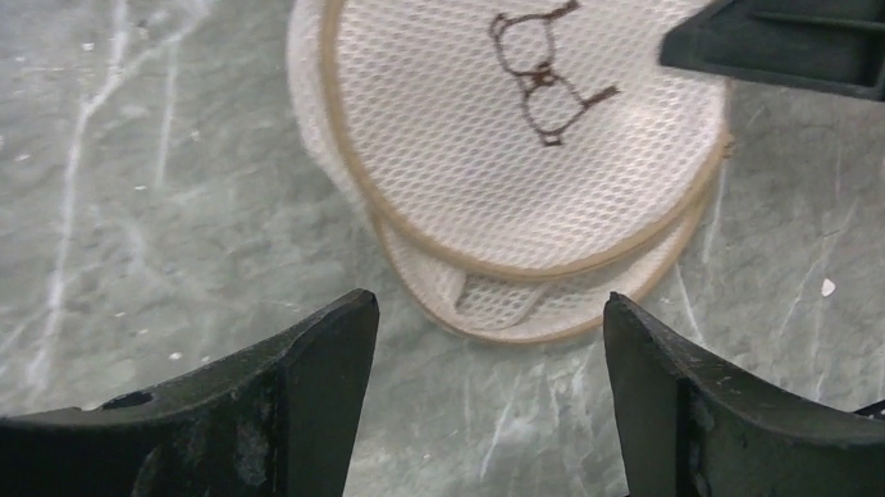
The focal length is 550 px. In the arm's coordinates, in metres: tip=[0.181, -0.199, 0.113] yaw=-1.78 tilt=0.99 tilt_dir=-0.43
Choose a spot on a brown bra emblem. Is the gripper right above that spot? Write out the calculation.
Brown bra emblem: pixel (537, 77)
Going straight down, the gripper lands at: (434, 292)
Gap right in the picture ≈ 0.033 m
Gap up in the picture ≈ 0.084 m
Picture right, in the arm's axes = (cos(yaw), sin(yaw)) = (cos(-1.78), sin(-1.78)) = (-0.208, -0.978)
Picture up, in the arm's axes = (-sin(yaw), cos(yaw)) = (0.978, -0.208)
Move = gap right × picture right + gap up × picture up = 0.033 × (-0.208, -0.978) + 0.084 × (0.978, -0.208) = (0.075, -0.050) m
Goal = tip + move = (0.181, -0.199) + (0.075, -0.050) = (0.256, -0.249) m
Length of the move = √(0.075² + (-0.050)²) = 0.090 m
Lined up (within 0.02 m)? 0.090 ≥ 0.02, so no
